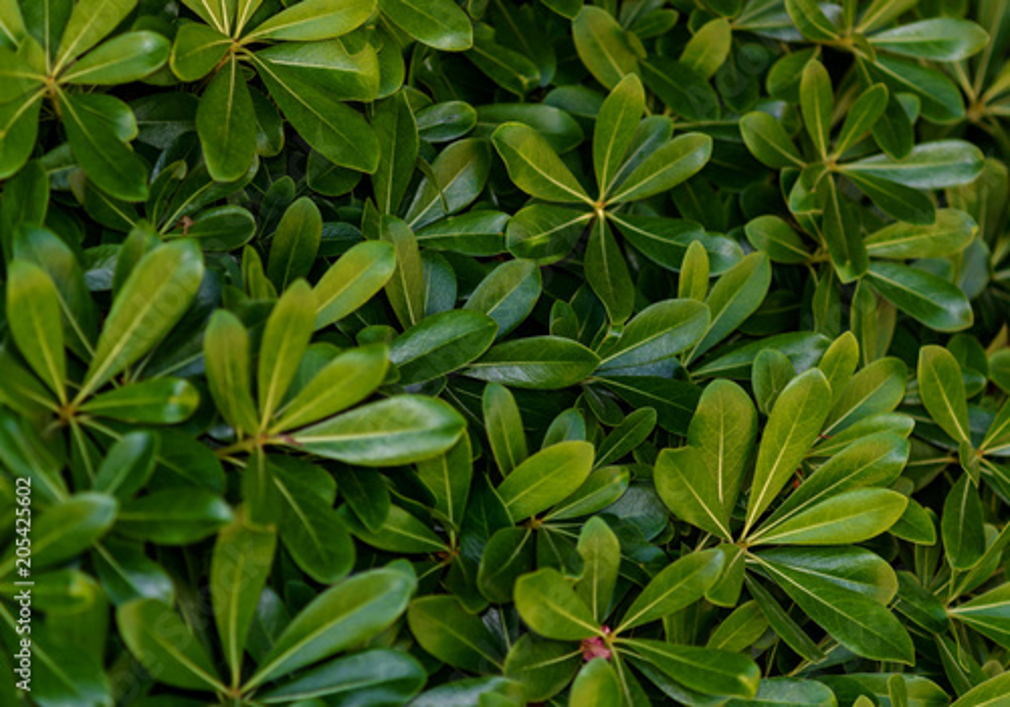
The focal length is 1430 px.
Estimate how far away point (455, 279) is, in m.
0.642
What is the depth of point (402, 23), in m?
0.639
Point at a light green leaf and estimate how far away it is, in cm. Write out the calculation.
Position in the image: (384, 433)
Opposite edges: (293, 443), (463, 423)
Size in the image = √((463 - 293)² + (443 - 423)²) = 171 px
Physical size ≈ 6.6 cm
Distance = focal length · physical size / size in the image = 1430 · 6.6 / 171 = 55.2 cm
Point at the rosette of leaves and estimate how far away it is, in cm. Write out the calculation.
Position in the image: (817, 503)
Opposite edges: (768, 350), (841, 645)
Size in the image = √((841 - 768)² + (645 - 350)²) = 304 px
Physical size ≈ 13.4 cm
Distance = focal length · physical size / size in the image = 1430 · 13.4 / 304 = 63.0 cm
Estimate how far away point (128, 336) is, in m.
0.548
